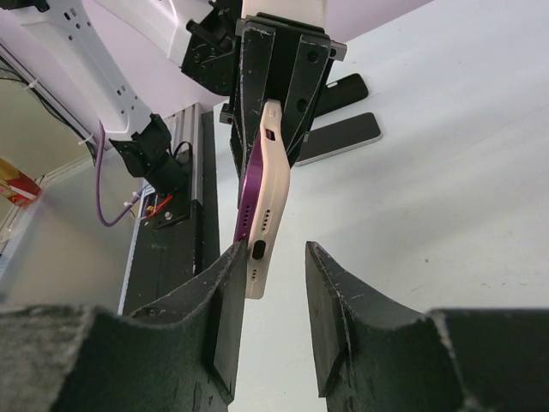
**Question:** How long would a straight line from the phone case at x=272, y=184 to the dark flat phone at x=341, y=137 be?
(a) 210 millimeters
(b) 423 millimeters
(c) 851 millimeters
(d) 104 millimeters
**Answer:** b

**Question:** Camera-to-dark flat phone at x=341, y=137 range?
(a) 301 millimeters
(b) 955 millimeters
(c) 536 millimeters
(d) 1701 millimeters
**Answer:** c

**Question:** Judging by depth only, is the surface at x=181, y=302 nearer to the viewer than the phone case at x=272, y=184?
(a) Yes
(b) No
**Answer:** a

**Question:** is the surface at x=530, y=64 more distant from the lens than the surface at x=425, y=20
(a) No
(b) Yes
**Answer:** a

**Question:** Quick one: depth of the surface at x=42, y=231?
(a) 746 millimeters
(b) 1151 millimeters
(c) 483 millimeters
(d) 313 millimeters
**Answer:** a

